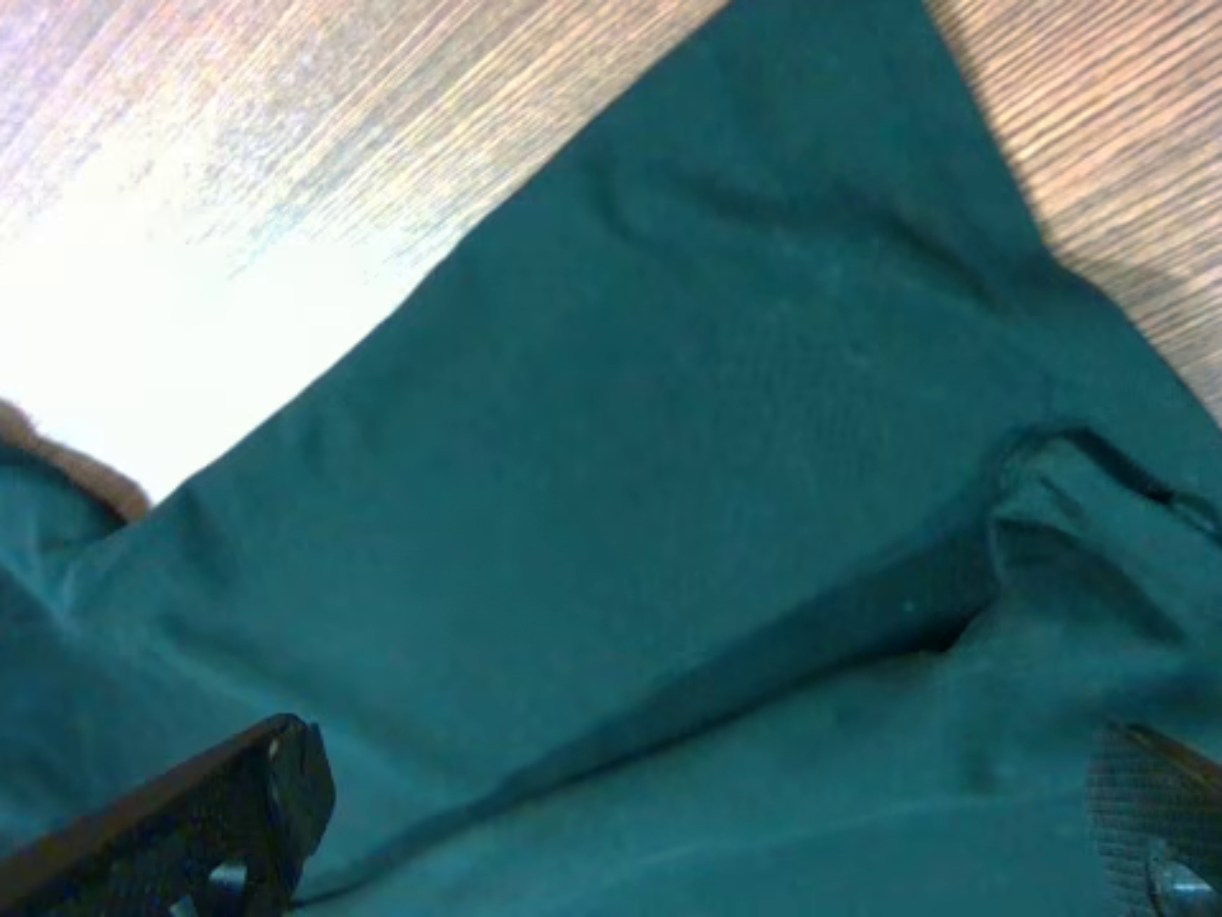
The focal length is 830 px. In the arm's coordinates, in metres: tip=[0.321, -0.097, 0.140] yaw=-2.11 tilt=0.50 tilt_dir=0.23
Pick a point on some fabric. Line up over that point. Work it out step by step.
Fabric: at (719, 548)
Where the gripper would land: (900, 542)
Error right in the image ≈ -0.056 m
Error up in the image ≈ -0.006 m
Image right, in the arm's axes = (cos(yaw), sin(yaw)) = (cos(-2.11), sin(-2.11)) = (-0.513, -0.858)
Image up, in the arm's axes = (-sin(yaw), cos(yaw)) = (0.858, -0.513)
Move = error right · image right + error up · image up = -0.056 · (-0.513, -0.858) + (-0.006) · (0.858, -0.513) = (0.024, 0.051) m
Goal = tip + move = (0.321, -0.097) + (0.024, 0.051) = (0.345, -0.046) m
Distance to move = √(0.024² + 0.051²) = 0.056 m
Lined up before moving (within 0.02 m)? 0.056 ≥ 0.02, so no
